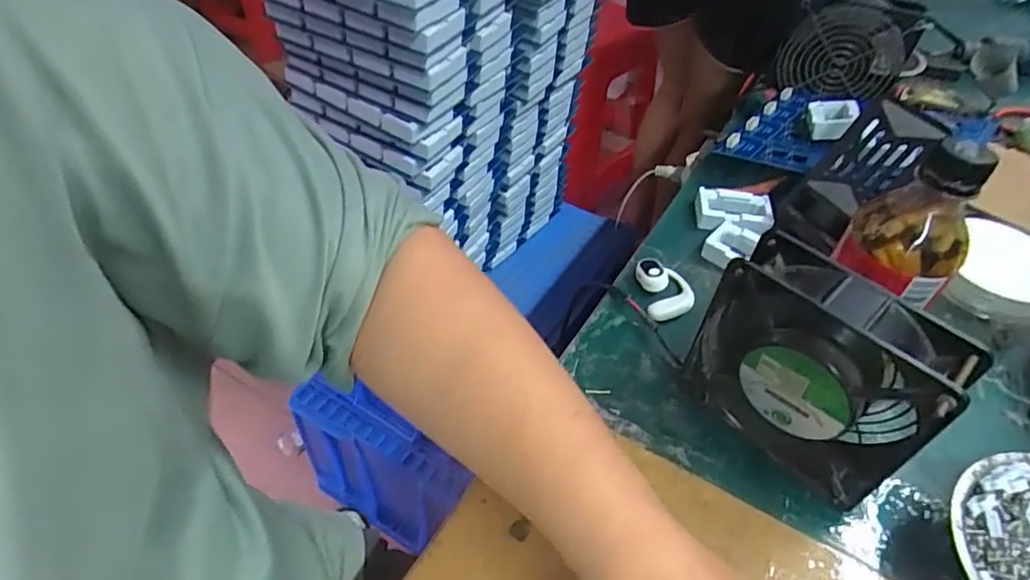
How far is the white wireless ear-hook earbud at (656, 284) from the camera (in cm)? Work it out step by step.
Edge pixels: (648, 257), (668, 320)
Real size ≈ 5.0 cm
Apparent size = √((668 − 648)² + (320 − 257)²) = 66 px
Focal length ≈ 590 px
Depth = focal length × real size / apparent size = 590 × 5.0 / 66 = 44.7 cm
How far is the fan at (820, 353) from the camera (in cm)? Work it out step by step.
Edge pixels: (724, 271), (966, 408)
Real size ≈ 15.7 cm
Apparent size = √((966 − 724)² + (408 − 271)²) = 278 px
Depth = focal length × real size / apparent size = 590 × 15.7 / 278 = 33.3 cm
